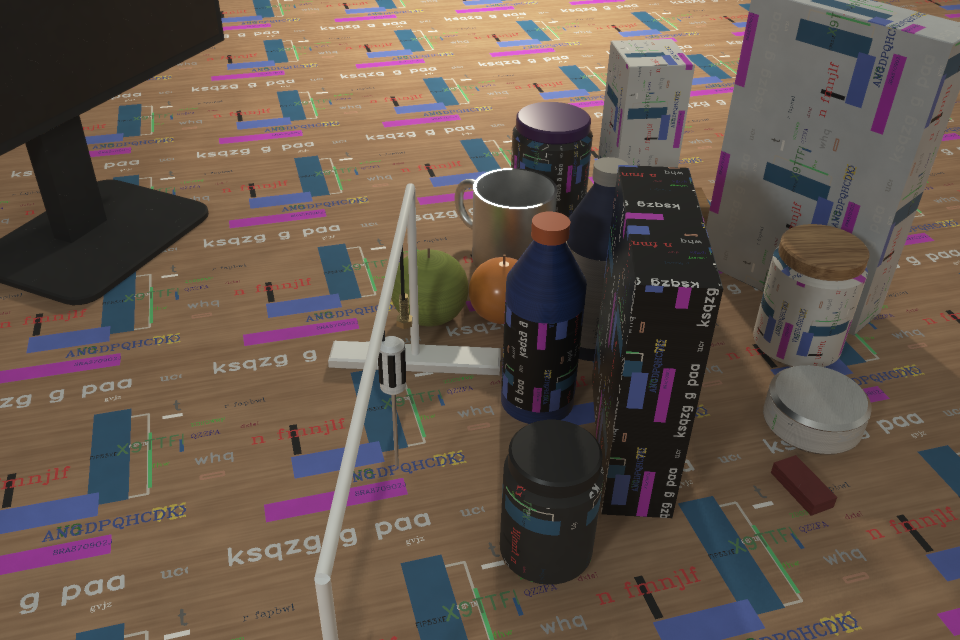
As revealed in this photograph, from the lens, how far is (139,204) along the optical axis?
1.061m

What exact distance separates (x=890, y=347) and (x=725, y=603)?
377mm

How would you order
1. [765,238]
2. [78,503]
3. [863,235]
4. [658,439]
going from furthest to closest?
1. [765,238]
2. [863,235]
3. [78,503]
4. [658,439]

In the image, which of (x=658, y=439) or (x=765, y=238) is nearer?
(x=658, y=439)

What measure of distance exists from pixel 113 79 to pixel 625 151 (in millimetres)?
556

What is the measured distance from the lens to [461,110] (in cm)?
131.8

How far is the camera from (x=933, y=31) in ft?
2.444

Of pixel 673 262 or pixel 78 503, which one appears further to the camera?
pixel 78 503

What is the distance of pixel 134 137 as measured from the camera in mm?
1225

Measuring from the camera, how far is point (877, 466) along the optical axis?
0.757 m

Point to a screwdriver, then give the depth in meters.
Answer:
[393, 377], 0.614 meters

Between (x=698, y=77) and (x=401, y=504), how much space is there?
99.0cm

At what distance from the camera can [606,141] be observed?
3.257 feet

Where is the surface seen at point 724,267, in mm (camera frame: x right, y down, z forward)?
(267, -57, 983)

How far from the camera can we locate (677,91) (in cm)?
91.5

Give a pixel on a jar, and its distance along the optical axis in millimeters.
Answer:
(811, 295), 804 millimeters

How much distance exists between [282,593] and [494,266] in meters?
0.374

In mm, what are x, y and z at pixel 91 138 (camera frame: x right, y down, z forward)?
(-527, -246, 1220)

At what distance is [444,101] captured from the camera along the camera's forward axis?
1343mm
